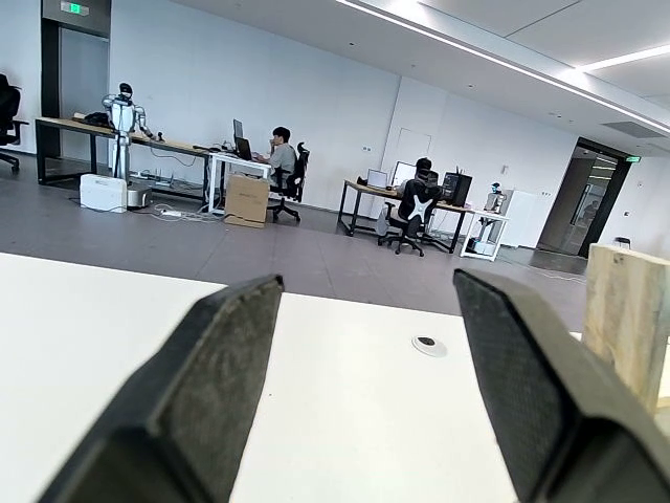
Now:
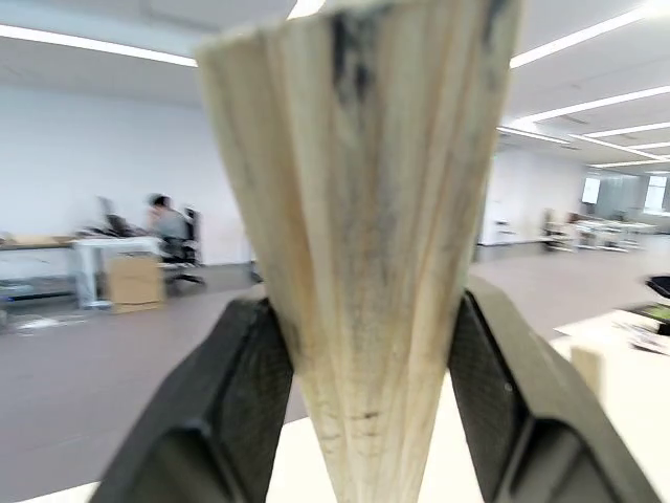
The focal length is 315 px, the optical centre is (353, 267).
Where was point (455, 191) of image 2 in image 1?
moved
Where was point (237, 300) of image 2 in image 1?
on the gripper
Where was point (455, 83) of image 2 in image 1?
moved
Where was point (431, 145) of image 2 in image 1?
moved
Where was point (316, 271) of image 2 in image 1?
moved
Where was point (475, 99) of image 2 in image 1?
moved
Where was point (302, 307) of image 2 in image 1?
moved
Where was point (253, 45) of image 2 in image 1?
moved
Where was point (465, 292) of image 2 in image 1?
on the gripper
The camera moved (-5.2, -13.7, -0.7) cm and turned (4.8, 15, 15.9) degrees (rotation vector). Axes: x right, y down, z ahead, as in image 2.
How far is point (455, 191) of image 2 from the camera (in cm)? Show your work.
In image 1: it moved, so can't triangulate
Estimated depth ≈ 5.7 cm
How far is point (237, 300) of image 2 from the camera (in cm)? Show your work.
In image 1: it moves with the camera, so can't triangulate
Estimated depth ≈ 7.3 cm
